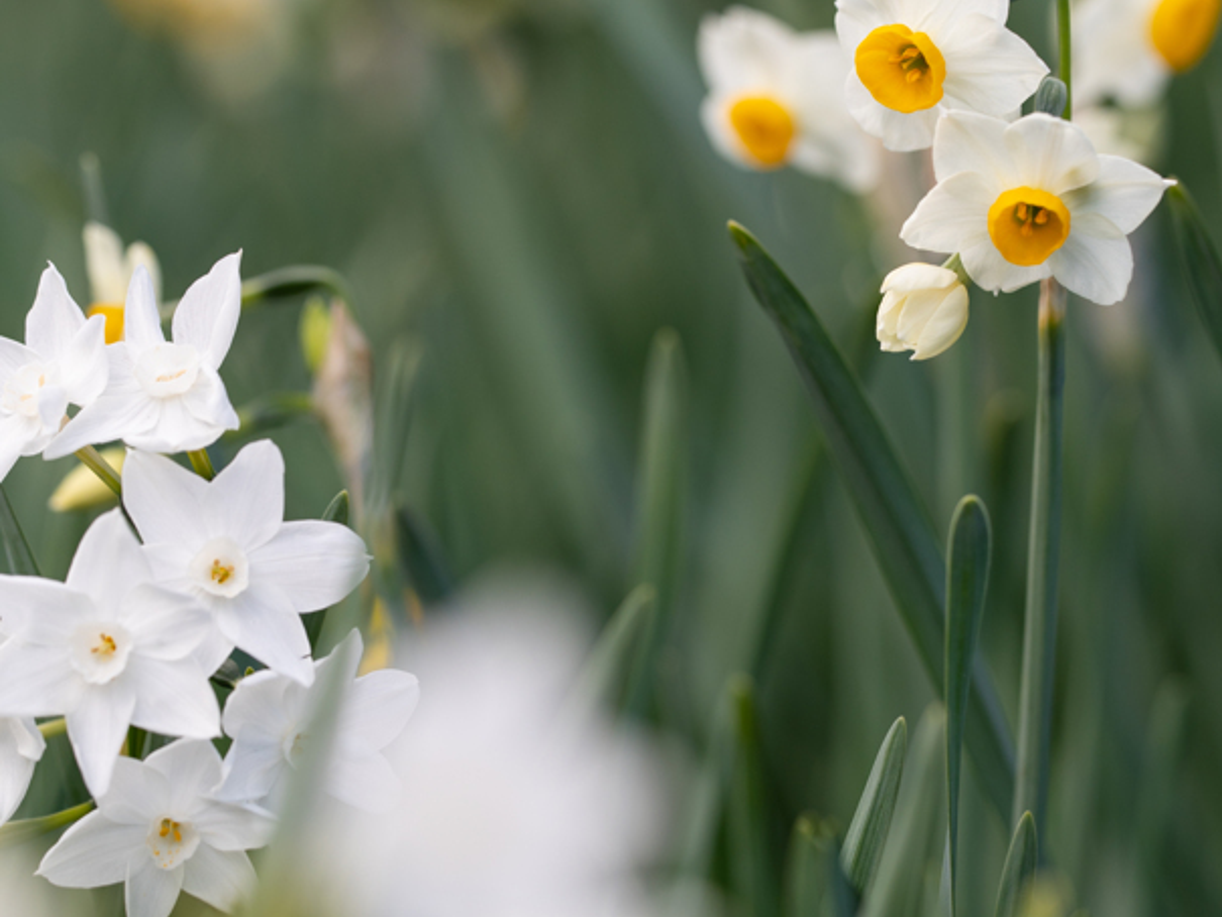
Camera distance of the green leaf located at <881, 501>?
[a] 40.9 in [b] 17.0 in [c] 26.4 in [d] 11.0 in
[d] 11.0 in
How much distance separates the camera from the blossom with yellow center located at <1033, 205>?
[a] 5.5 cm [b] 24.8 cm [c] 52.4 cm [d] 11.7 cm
[b] 24.8 cm
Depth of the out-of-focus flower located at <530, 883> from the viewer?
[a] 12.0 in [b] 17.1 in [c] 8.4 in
[c] 8.4 in
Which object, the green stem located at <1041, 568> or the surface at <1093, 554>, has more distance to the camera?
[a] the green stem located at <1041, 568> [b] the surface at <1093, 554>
[b] the surface at <1093, 554>
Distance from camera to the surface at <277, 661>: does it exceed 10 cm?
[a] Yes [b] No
[a] Yes
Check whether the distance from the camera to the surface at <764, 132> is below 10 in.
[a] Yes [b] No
[b] No
